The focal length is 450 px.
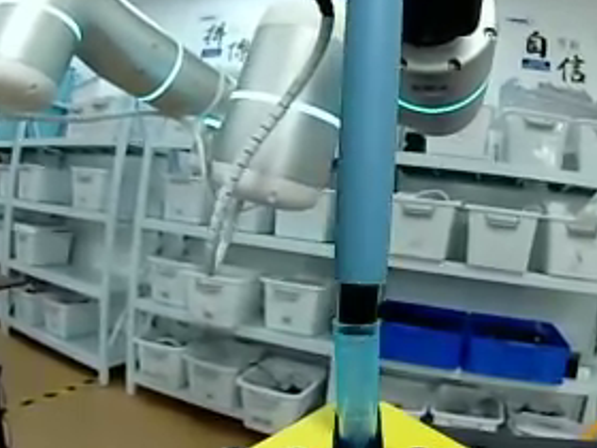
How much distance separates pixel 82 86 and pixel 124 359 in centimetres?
174.3

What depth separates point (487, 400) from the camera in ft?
6.236

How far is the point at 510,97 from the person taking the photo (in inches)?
83.02

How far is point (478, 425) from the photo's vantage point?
155.9 centimetres

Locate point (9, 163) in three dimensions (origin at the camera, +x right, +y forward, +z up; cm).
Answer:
(-244.0, 318.8, 52.6)

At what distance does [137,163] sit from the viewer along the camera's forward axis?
8.809 feet

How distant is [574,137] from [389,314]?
1194 mm

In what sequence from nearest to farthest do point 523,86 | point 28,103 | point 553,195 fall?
point 28,103, point 553,195, point 523,86

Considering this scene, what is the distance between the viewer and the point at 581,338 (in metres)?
1.892

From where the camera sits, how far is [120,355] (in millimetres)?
2454

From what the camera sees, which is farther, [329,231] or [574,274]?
[329,231]

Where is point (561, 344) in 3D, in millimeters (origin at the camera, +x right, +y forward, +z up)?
(1076, 1580, -496)

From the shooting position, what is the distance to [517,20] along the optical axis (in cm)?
210.8

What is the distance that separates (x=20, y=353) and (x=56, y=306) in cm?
42.7

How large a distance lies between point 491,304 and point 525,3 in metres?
1.699

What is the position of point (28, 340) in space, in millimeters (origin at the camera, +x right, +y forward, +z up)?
(-1950, 2716, -782)

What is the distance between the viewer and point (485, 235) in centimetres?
157.5

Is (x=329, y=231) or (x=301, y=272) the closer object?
(x=329, y=231)

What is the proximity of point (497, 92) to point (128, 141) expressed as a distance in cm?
204.2

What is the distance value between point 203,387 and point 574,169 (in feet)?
6.344

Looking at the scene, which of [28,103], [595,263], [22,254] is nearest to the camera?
[28,103]

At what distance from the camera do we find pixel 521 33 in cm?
209.8
